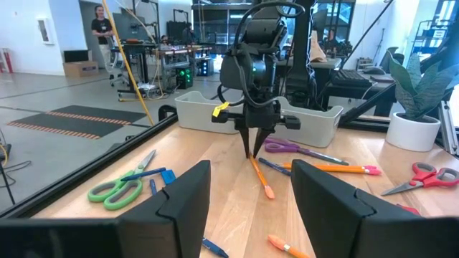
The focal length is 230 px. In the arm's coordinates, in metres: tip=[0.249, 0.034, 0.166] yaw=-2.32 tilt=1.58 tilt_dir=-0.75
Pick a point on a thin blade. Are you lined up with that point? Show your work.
Thin blade: at (404, 187)
Going straight down, the gripper lands: below the image
Gap right in the image ~ 0.300 m
Gap up in the image ~ 0.256 m
Image right, in the arm's axes = (cos(yaw), sin(yaw)) = (cos(-2.32), sin(-2.32)) = (-0.681, -0.732)
Image up, in the arm's axes = (-sin(yaw), cos(yaw)) = (0.732, -0.681)
Move = gap right * image right + gap up * image up = 0.300 * (-0.681, -0.732) + 0.256 * (0.732, -0.681) = (-0.017, -0.394) m
New position = tip + move = (0.249, 0.034) + (-0.017, -0.394) = (0.232, -0.360) m
Distance to move = sqrt((-0.017)**2 + (-0.394)**2) = 0.394 m
Lined up (within 0.02 m)? 0.394 >= 0.02, so no
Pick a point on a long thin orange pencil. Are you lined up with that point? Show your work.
Long thin orange pencil: at (268, 190)
Going straight down, the gripper lands: below the image
Gap right in the image ~ 0.057 m
Gap up in the image ~ 0.240 m
Image right, in the arm's axes = (cos(yaw), sin(yaw)) = (cos(-2.32), sin(-2.32)) = (-0.681, -0.732)
Image up, in the arm's axes = (-sin(yaw), cos(yaw)) = (0.732, -0.681)
Move = gap right * image right + gap up * image up = 0.057 * (-0.681, -0.732) + 0.240 * (0.732, -0.681) = (0.137, -0.205) m
New position = tip + move = (0.249, 0.034) + (0.137, -0.205) = (0.386, -0.171) m
Distance to move = sqrt(0.137**2 + (-0.205)**2) = 0.247 m
Lined up (within 0.02 m)? 0.247 >= 0.02, so no
